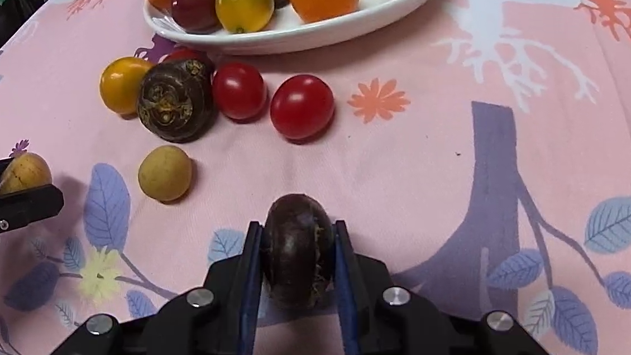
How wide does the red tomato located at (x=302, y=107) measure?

Approximately 3.2 centimetres.

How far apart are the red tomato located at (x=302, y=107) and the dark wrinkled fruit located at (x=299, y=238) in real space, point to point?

Around 7.2 centimetres.

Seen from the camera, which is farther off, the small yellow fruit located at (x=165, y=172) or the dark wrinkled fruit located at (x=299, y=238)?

the small yellow fruit

